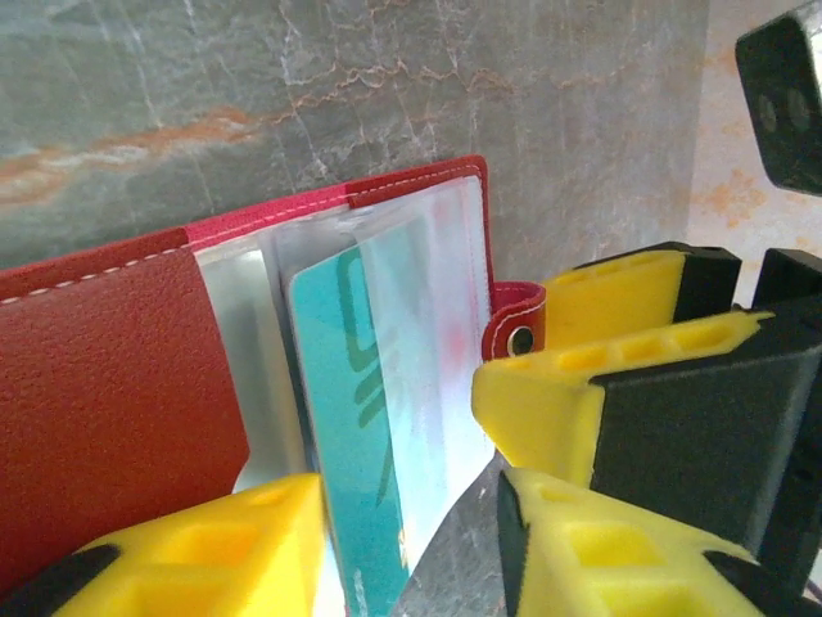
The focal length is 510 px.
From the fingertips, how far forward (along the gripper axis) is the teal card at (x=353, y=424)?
1.5 centimeters
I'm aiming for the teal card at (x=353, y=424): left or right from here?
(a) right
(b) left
(b) left
